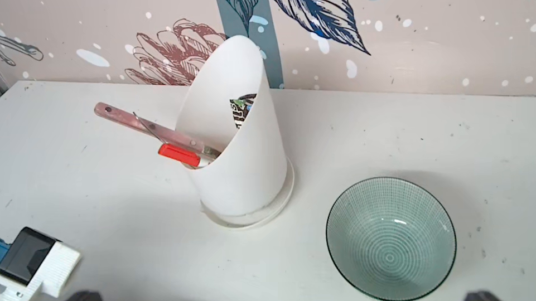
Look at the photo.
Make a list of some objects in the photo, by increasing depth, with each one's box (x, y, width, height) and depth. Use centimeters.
1. red pen: [158, 143, 43, 25], 38.5 cm
2. white utensil holder: [176, 36, 118, 191], 38.5 cm

